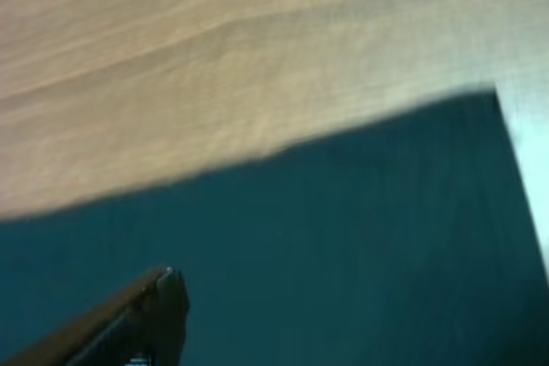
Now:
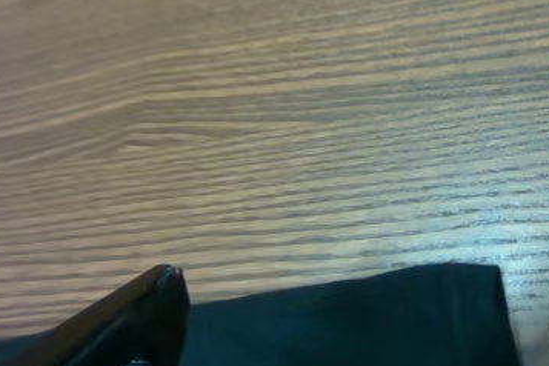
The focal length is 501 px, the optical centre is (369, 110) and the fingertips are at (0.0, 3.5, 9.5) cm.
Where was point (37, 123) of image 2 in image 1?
[155, 45]
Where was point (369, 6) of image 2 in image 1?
out of view
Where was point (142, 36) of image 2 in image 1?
out of view
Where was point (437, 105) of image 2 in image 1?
[449, 0]
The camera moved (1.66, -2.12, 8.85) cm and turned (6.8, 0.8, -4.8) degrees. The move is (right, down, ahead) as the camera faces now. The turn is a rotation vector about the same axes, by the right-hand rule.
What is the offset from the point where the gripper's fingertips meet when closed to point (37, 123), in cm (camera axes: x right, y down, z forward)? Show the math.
Same point in image 1: (155, 45)
Lens distortion: small
With the camera's turn undone = (155, 45) rotated by (-6.8, -0.8, 4.8) degrees = (153, 87)
Parallax in x = 153 - 37 = 116 px
Pixels from centre = 153 - 369 = -216 px
Depth = (focal length * move right - pixels from centre * move ahead) / parallax = (501 * 1.66 - (-216) * 8.85) / 116 = (831.66 - (-1911.6)) / 116 = 2743.26 / 116 = 23.6 cm
Right of the camera: about -15.8 cm
Down from the camera: about 0.7 cm
Offset = (right, down, depth) - fingertips = (-15.8, 0.7, 23.6) - (0.0, 3.5, 9.5) = (-15.8, -2.8, 14.1) cm
Between the fingers? no
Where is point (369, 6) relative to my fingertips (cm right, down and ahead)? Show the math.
Same point in image 1: out of view, so can't triangulate
Estimated depth: about 20.7 cm
Right of the camera = (x - centre x) * depth / focal length = (369 - 369) * 20.7 / 501 = 0.0 cm
Down from the camera = (y - centre y) * depth / focal length = (6 - 110) * 20.7 / 501 = -4.3 cm
Offset = (right, down, depth) - fingertips = (0.0, -4.3, 20.7) - (0.0, 3.5, 9.5) = (0.0, -7.8, 11.2) cm
Between the fingers? no
